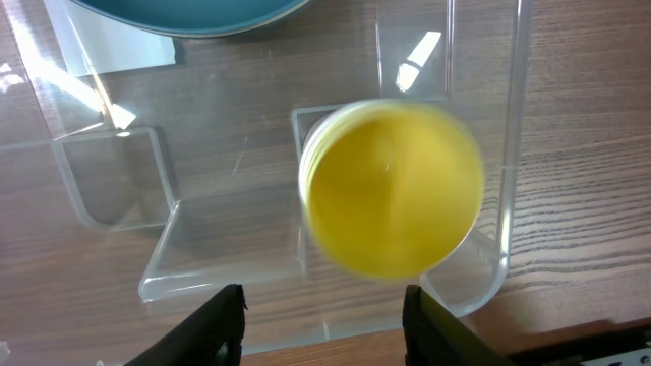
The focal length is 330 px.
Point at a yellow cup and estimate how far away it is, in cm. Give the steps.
Location: (356, 159)
Edge pixels: (299, 189), (483, 189)
Span in pixels = 483 − 299 = 184 px
Actual span ≈ 7.9 cm
Distance from the camera = focal length × actual span ÷ span in pixels = 330 × 7.9 ÷ 184 = 14.2 cm
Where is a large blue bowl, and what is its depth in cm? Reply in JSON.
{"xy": [186, 18], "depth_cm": 17.2}
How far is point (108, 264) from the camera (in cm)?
26.7
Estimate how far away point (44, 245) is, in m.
0.26
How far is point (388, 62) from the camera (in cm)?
24.5
